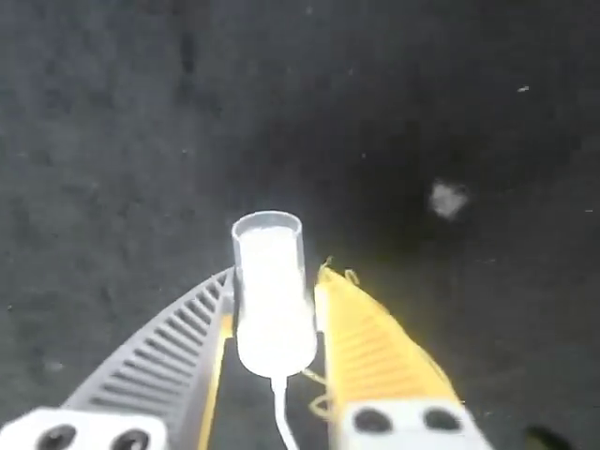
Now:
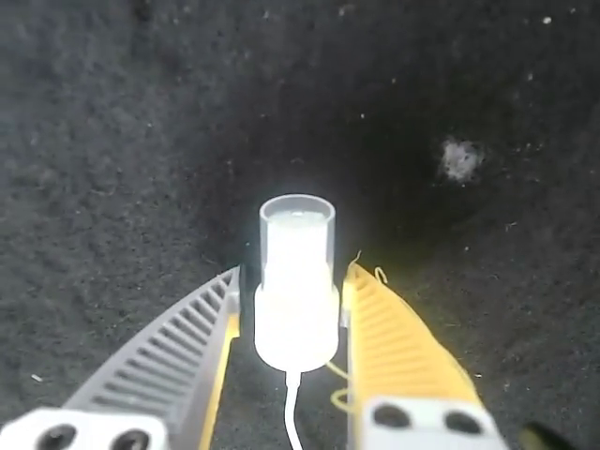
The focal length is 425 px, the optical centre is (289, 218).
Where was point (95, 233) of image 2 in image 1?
[128, 238]
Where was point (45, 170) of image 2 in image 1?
[94, 181]
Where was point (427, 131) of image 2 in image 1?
[418, 173]
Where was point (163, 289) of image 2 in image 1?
[180, 293]
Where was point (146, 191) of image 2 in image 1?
[176, 206]
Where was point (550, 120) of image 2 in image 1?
[527, 171]
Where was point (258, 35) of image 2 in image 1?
[281, 85]
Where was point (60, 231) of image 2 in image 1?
[99, 234]
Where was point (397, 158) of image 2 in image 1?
[391, 194]
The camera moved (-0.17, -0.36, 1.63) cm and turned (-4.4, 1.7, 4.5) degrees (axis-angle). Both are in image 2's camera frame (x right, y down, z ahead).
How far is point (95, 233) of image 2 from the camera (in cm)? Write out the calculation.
In image 1: (128, 238)
Lens distortion: small
With the camera's turn undone = (128, 238) rotated by (4.4, -1.7, -4.5) degrees = (115, 219)
Disparity in x = 115 - 95 = 20 px
Pixels from centre = 115 - 289 = -174 px
Depth = (focal length * move right - pixels from centre * move ahead) / disparity = (425 * (-0.17) - (-174) * 1.63) / 20 = (-72.25 - (-283.62)) / 20 = 211.37 / 20 = 10.6 cm
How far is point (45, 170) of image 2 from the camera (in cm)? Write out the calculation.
In image 1: (94, 181)
Lens distortion: small
With the camera's turn undone = (94, 181) rotated by (4.4, -1.7, -4.5) degrees = (73, 163)
Disparity in x = 73 - 45 = 28 px
Pixels from centre = 73 - 289 = -216 px
Depth = (focal length * move right - pixels from centre * move ahead) / disparity = (425 * (-0.17) - (-216) * 1.63) / 28 = (-72.25 - (-352.08)) / 28 = 279.83 / 28 = 10.0 cm
